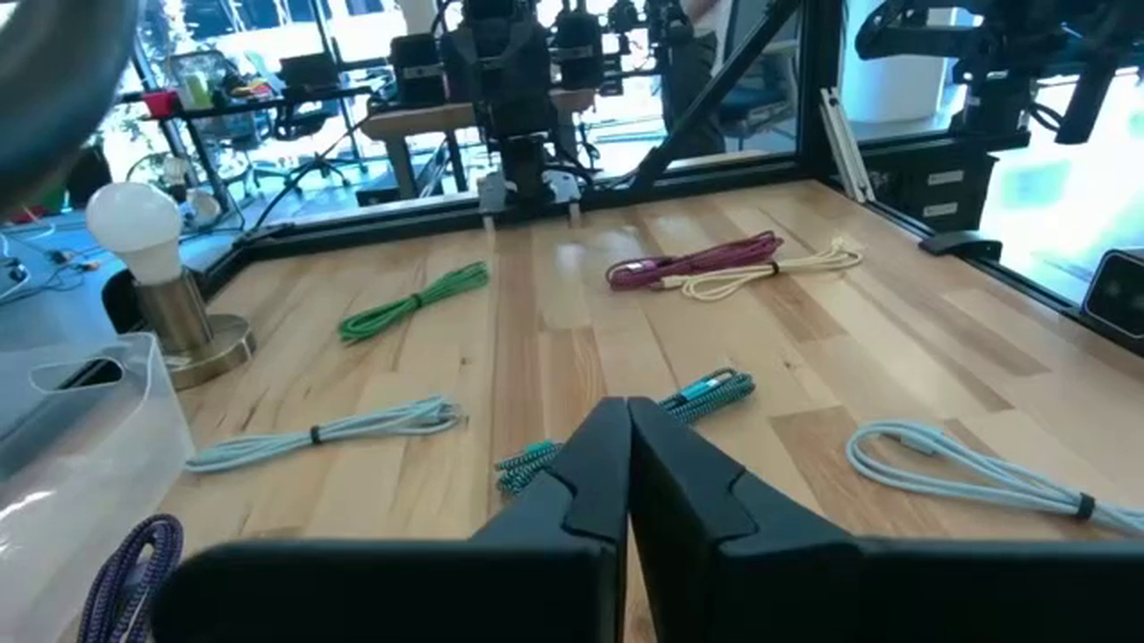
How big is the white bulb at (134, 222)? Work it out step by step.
True size ≈ 6.8 cm
Edges: (134, 183), (134, 274)
Size in the image = 274 − 183 = 91 px
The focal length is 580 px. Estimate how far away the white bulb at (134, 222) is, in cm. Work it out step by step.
Depth = focal length × true size ÷ size in the image = 580 × 6.8 ÷ 91 = 43.3 cm
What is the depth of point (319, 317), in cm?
54.8
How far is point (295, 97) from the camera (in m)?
3.562
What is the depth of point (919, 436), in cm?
30.2
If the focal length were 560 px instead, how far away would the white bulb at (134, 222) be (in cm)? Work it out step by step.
Depth = focal length × true size ÷ size in the image = 560 × 6.8 ÷ 91 = 41.8 cm
